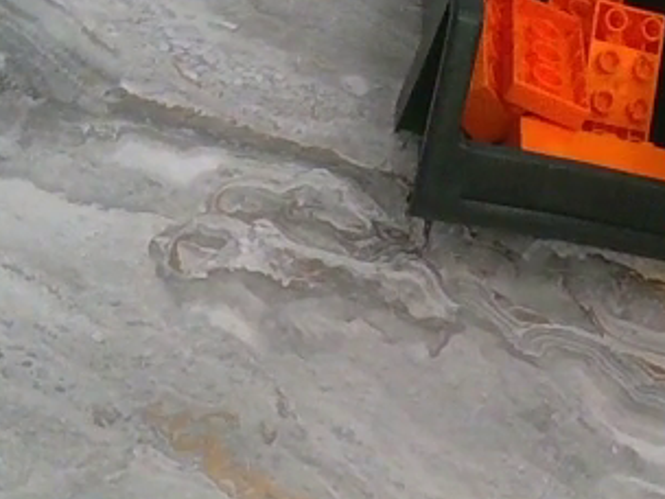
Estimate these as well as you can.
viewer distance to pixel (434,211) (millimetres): 290
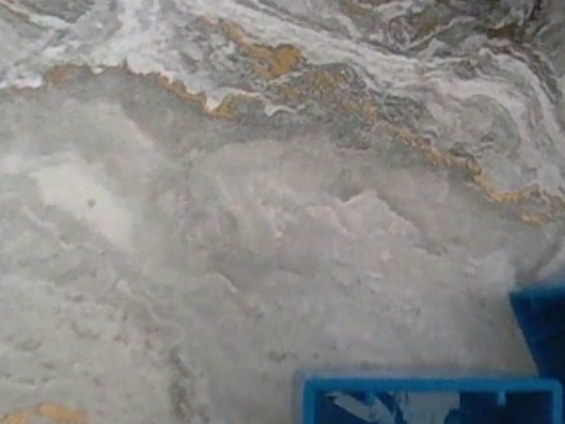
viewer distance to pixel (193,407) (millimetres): 102
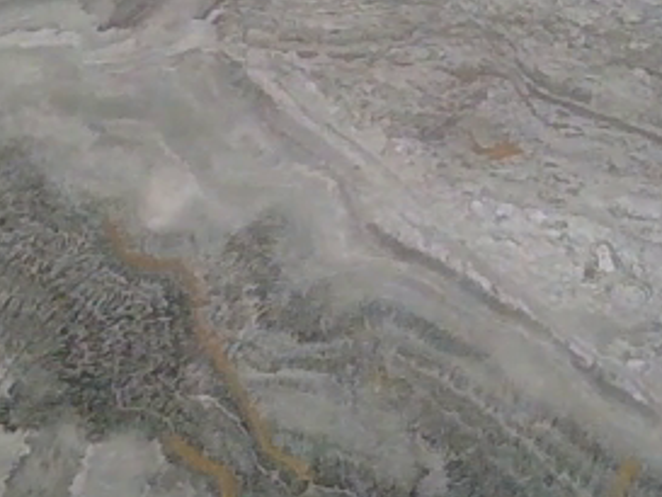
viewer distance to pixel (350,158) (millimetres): 191
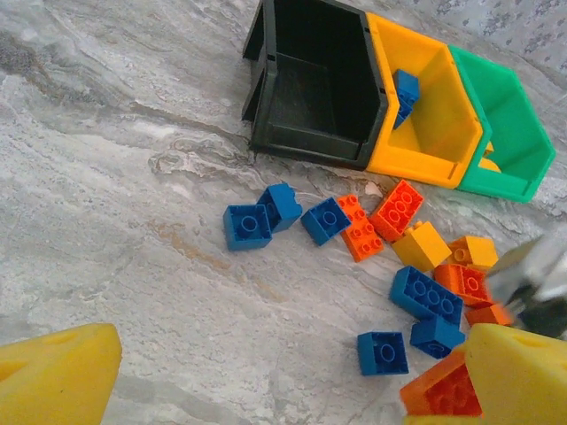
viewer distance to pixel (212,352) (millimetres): 244
